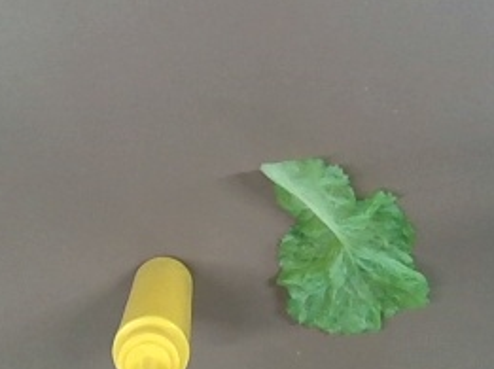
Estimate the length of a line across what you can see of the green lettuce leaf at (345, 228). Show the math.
Physical span ≈ 14.0 cm
Edges: (338, 165), (359, 334)
Span in pixels = √((359 − 338)² + (334 − 165)²) = 170 px
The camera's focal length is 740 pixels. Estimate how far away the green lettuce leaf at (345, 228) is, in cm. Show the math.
Distance from the camera = focal length × physical span ÷ span in pixels = 740 × 14.0 ÷ 170 = 60.9 cm
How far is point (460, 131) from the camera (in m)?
0.572
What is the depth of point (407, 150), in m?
0.574
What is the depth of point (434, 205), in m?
0.581
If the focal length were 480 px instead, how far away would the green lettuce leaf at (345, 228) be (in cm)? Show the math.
Distance from the camera = focal length × physical span ÷ span in pixels = 480 × 14.0 ÷ 170 = 39.5 cm
